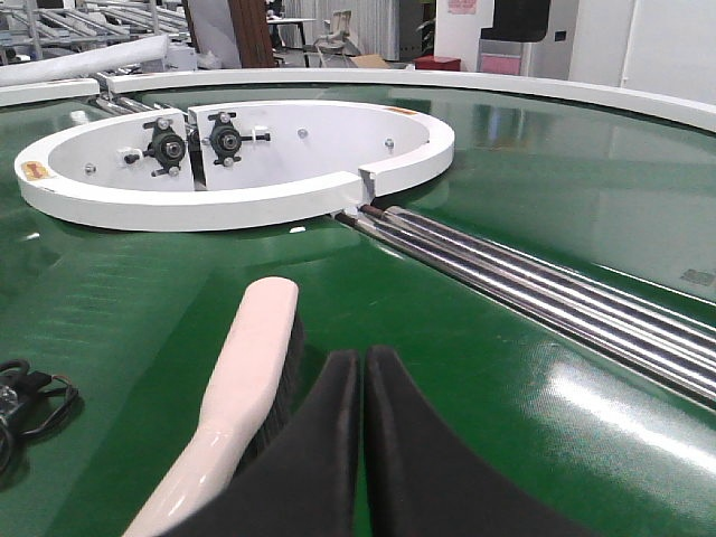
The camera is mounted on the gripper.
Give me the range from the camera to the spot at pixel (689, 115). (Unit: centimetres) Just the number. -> 104.6
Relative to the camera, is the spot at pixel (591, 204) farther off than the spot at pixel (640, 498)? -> yes
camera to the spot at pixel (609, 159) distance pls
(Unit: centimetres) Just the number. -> 86.3
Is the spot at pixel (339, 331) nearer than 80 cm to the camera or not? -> yes
